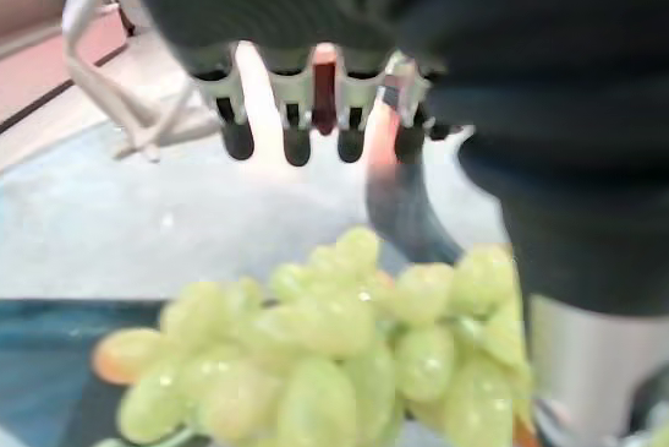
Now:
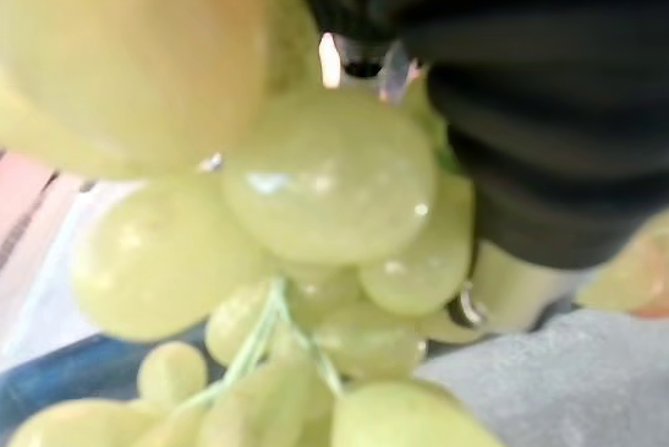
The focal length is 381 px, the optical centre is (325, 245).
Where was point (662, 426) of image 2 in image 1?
out of view
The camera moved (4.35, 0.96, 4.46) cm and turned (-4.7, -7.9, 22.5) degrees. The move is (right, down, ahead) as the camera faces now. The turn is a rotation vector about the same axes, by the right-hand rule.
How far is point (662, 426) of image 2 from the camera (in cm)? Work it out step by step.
In image 1: out of view, so can't triangulate
Estimated depth ≈ 37.8 cm
